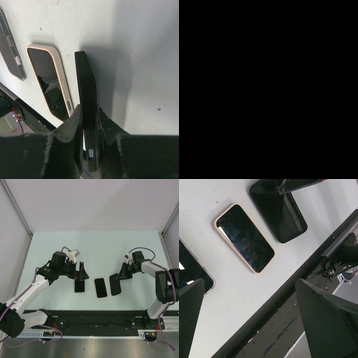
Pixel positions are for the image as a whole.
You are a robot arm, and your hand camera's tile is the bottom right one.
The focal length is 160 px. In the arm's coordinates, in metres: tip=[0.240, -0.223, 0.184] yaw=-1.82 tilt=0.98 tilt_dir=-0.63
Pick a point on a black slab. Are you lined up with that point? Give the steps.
Black slab: pixel (279, 209)
Going straight down, the gripper lands at: (208, 273)
Error right in the image ≈ 0.172 m
Error up in the image ≈ 0.150 m
Image right, in the arm's axes = (cos(yaw), sin(yaw)) = (cos(-1.82), sin(-1.82)) = (-0.247, -0.969)
Image up, in the arm's axes = (-sin(yaw), cos(yaw)) = (0.969, -0.247)
Move = error right · image right + error up · image up = 0.172 · (-0.247, -0.969) + 0.150 · (0.969, -0.247) = (0.103, -0.204) m
Goal = tip + move = (0.240, -0.223) + (0.103, -0.204) = (0.343, -0.427) m
Distance to move = √(0.103² + (-0.204)²) = 0.229 m
Lined up (within 0.02 m)? 0.229 ≥ 0.02, so no
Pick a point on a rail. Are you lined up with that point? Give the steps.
Rail: pixel (287, 287)
Going straight down, the gripper lands at: (208, 273)
Error right in the image ≈ 0.215 m
Error up in the image ≈ -0.045 m
Image right, in the arm's axes = (cos(yaw), sin(yaw)) = (cos(-1.82), sin(-1.82)) = (-0.247, -0.969)
Image up, in the arm's axes = (-sin(yaw), cos(yaw)) = (0.969, -0.247)
Move = error right · image right + error up · image up = 0.215 · (-0.247, -0.969) + (-0.045) · (0.969, -0.247) = (-0.097, -0.197) m
Goal = tip + move = (0.240, -0.223) + (-0.097, -0.197) = (0.143, -0.420) m
Distance to move = √((-0.097)² + (-0.197)²) = 0.220 m
Lined up (within 0.02 m)? 0.220 ≥ 0.02, so no
